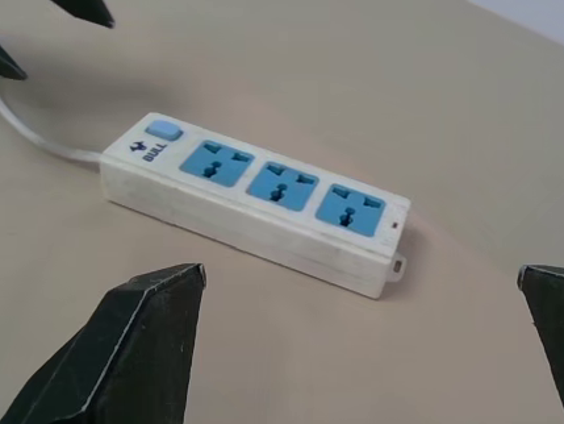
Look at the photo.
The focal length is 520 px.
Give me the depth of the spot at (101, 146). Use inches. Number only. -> 14
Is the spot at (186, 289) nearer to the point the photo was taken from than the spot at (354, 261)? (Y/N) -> Y
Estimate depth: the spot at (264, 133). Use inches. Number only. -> 16
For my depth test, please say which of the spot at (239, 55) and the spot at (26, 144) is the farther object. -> spot at (239, 55)
